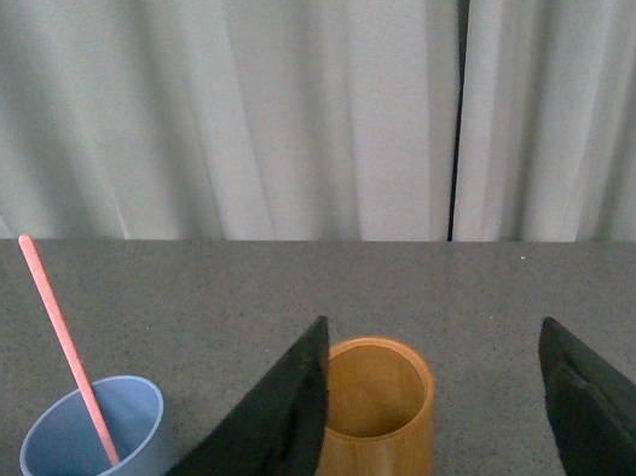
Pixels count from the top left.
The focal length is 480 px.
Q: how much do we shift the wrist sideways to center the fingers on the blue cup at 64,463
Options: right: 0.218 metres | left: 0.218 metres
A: left: 0.218 metres
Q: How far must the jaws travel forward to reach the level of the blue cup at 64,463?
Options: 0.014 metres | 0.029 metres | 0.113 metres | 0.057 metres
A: 0.113 metres
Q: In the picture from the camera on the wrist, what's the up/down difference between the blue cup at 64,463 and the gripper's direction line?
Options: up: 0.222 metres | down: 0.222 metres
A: down: 0.222 metres
